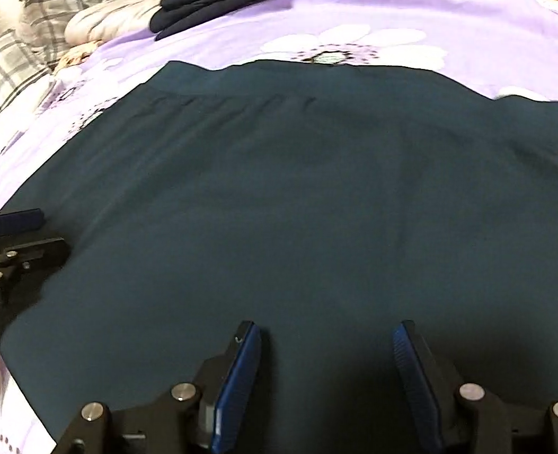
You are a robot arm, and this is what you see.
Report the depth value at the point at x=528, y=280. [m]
That's 0.110 meters.
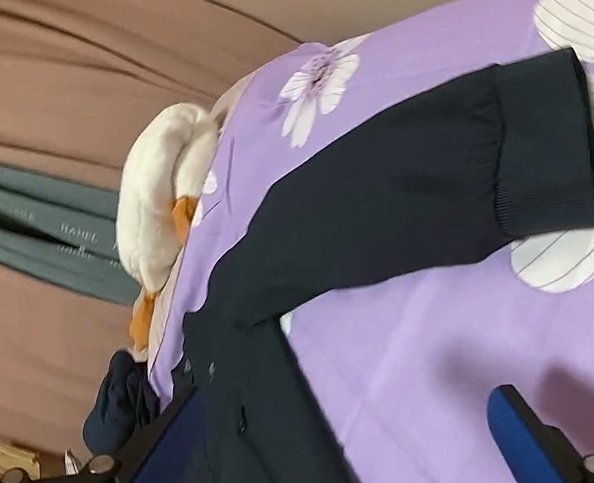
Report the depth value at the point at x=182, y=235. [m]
That's 0.791 meters.
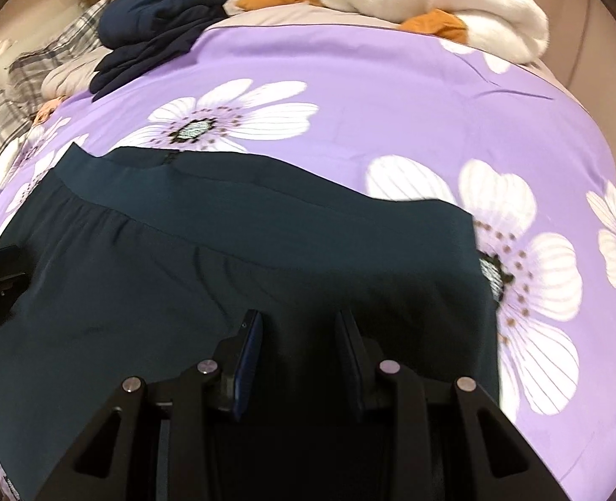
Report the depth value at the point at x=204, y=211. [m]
That's 0.139 meters.
